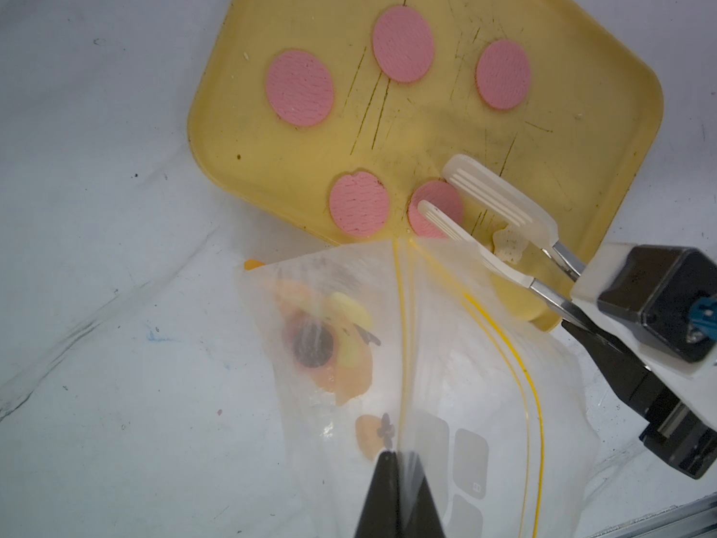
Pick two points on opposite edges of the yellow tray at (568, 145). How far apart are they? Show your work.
Real size ≈ 34.1 cm
Edges: (194, 101), (655, 131)
Size in the image = sqrt((655 - 194)^2 + (131 - 101)^2) = 462 px
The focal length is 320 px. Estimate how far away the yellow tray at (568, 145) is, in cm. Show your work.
Depth = focal length * real size / size in the image = 320 * 34.1 / 462 = 23.6 cm
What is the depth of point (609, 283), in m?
0.138
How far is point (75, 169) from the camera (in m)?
0.196
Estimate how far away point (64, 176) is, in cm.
19.6
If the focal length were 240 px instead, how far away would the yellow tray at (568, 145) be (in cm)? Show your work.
Depth = focal length * real size / size in the image = 240 * 34.1 / 462 = 17.7 cm
